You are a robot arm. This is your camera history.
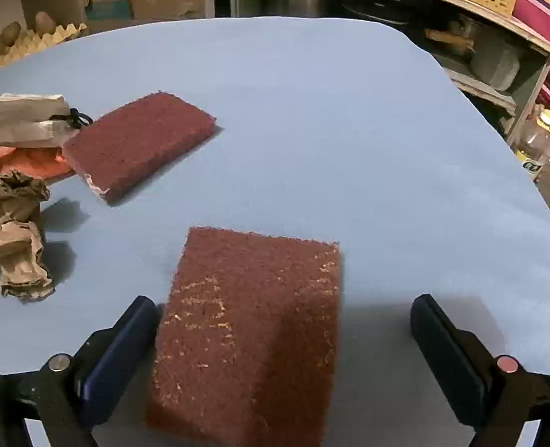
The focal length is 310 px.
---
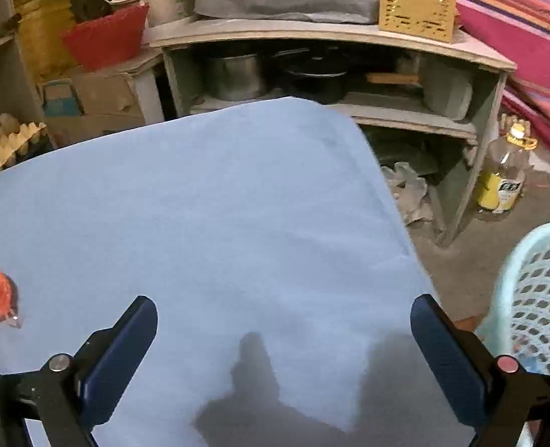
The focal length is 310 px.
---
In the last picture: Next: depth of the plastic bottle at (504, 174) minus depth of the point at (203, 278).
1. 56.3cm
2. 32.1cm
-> 1.
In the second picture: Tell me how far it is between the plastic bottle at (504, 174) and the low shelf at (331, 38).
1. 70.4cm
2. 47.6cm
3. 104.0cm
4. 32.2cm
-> 1.
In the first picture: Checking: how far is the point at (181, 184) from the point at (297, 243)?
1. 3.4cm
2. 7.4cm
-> 2.
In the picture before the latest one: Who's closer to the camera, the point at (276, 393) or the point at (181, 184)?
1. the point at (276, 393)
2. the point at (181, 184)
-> 1.
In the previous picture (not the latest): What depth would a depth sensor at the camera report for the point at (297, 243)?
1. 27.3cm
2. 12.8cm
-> 2.
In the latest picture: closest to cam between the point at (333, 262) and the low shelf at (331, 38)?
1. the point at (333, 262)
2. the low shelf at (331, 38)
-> 1.
